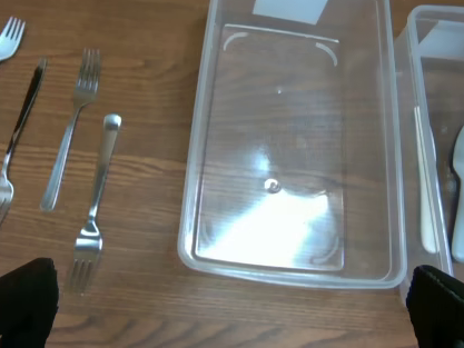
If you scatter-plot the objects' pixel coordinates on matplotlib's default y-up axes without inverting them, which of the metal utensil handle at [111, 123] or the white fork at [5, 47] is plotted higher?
The metal utensil handle
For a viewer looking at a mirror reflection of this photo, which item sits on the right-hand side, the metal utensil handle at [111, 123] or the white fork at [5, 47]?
The white fork
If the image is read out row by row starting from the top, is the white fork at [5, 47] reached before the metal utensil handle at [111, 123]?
Yes
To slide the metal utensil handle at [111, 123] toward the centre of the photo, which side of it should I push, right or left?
Left
